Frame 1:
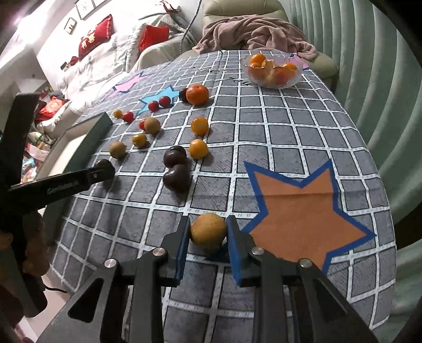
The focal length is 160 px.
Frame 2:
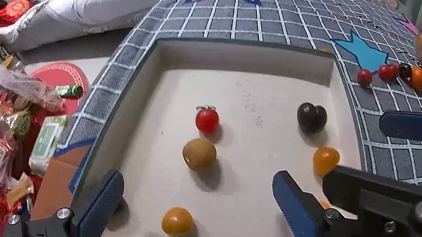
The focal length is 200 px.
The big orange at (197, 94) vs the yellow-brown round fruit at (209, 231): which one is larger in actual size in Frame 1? The big orange
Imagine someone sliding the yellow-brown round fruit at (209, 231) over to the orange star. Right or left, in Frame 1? Right
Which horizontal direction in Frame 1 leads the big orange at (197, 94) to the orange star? Right
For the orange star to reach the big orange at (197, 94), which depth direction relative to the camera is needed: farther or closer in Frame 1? Farther
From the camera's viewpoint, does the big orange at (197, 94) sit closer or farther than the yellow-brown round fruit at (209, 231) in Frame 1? Farther
